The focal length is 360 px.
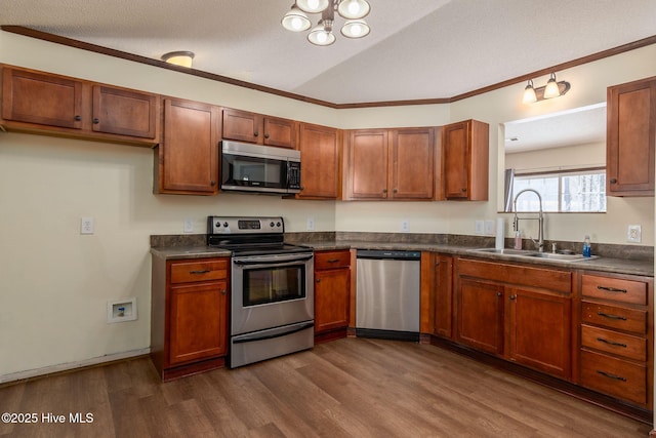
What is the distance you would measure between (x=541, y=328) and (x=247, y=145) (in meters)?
2.68

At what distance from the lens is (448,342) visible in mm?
3225

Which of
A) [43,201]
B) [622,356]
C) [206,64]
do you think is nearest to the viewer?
[622,356]

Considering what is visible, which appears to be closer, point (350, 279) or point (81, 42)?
point (81, 42)

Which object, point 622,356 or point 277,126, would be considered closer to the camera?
point 622,356

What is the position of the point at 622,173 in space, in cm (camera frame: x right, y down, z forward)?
(196, -30, 241)

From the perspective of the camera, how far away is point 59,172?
2639 millimetres

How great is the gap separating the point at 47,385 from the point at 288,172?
2.38 meters

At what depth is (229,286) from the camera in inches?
110

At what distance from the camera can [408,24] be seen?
2.37 metres

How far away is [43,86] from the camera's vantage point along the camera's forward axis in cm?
238

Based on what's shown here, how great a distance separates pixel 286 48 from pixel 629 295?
2804 millimetres

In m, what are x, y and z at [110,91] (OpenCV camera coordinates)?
(-1.56, -0.91, 2.60)

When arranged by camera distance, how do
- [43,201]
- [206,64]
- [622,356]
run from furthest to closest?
[206,64] → [43,201] → [622,356]

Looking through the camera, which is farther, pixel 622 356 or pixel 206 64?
pixel 206 64

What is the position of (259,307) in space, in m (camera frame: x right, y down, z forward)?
(-0.54, 0.70, 2.89)

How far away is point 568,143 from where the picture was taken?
5016mm

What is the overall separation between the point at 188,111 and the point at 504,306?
9.56 feet

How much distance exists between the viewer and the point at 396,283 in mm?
3398

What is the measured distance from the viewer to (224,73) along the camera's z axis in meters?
3.23

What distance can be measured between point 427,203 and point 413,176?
0.41 metres

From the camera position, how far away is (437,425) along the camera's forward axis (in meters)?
2.05

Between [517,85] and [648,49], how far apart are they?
0.91 m
